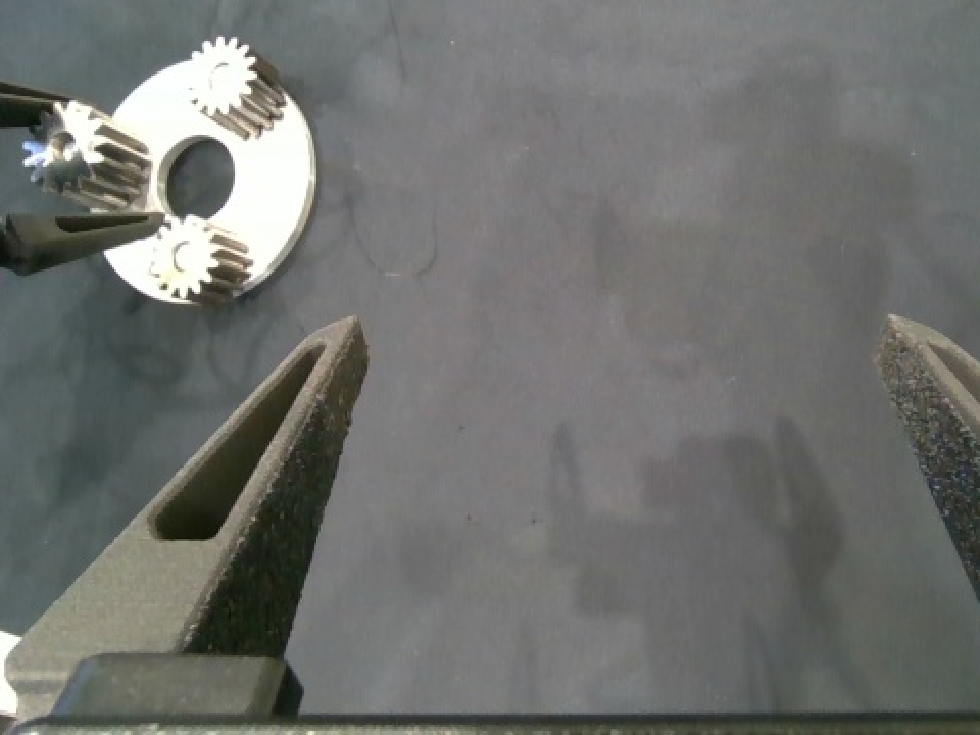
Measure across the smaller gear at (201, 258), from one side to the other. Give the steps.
True size ≈ 4.0 cm
Edge pixels: (182, 296), (217, 227)
Size in the image = √((217 − 182)² + (296 − 227)²) = 77 px
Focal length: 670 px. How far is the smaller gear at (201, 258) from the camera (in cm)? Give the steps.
Distance from the camera = focal length × true size / size in the image = 670 × 4.0 / 77 = 34.8 cm
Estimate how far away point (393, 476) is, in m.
0.340
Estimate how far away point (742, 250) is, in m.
0.315
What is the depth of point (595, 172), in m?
0.332
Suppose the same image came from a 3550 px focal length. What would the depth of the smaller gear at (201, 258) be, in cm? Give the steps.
Distance from the camera = focal length × true size / size in the image = 3550 × 4.0 / 77 = 184.4 cm
